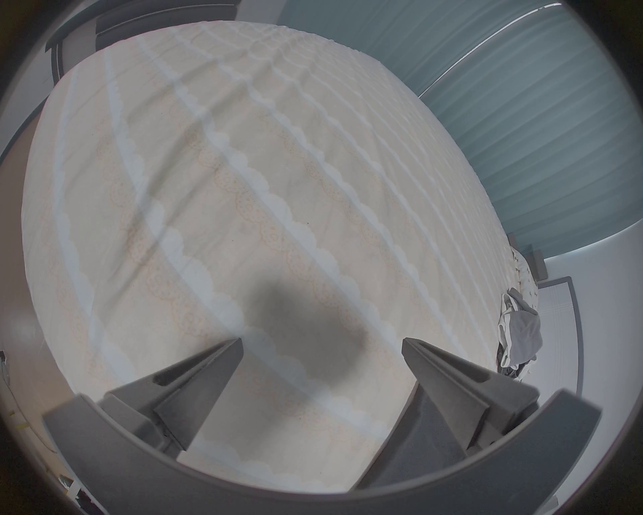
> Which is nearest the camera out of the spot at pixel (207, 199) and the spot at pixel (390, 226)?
The spot at pixel (207, 199)
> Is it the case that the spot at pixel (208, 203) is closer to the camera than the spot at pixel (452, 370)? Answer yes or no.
No
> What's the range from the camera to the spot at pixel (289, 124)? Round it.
6 inches
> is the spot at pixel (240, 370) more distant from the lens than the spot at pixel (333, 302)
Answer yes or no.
No
